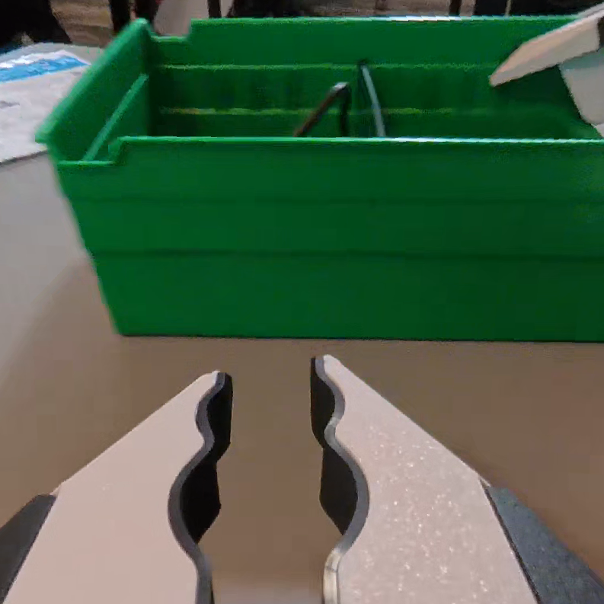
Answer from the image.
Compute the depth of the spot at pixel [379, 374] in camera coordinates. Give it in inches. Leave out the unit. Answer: 11.7
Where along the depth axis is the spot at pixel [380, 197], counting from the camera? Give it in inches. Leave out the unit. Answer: 10.6
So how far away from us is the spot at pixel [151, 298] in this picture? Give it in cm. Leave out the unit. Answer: 30.4
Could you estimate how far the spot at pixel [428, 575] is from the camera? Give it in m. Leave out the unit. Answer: 0.075
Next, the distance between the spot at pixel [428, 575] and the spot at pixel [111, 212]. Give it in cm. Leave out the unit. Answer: 23.3
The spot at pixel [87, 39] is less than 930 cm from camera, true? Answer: yes
